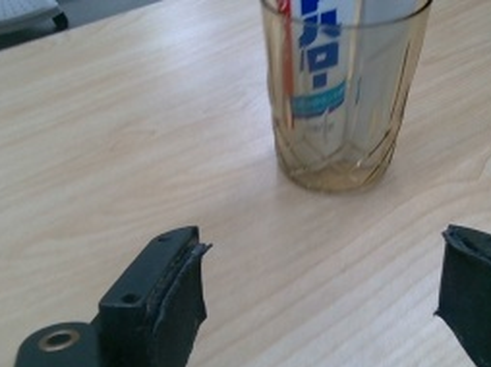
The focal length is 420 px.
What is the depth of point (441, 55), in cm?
33.8
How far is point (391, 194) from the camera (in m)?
0.244
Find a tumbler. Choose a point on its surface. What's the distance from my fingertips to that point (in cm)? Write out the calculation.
Where the fingertips would meet: at (314, 259), depth ~ 11.4 cm
Tumbler: at (343, 107), depth ~ 19.7 cm
Ahead = object depth - fingertip depth = 19.7 - 11.4 = 8.3 cm
Right of the fingertips ~ 2.1 cm
Down from the fingertips ~ -6.6 cm
Total distance = sqrt(ahead**2 + right**2 + down**2) = sqrt(8.3**2 + 2.1**2 + (-6.6)**2) = 10.8 cm
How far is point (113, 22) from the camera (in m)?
0.389
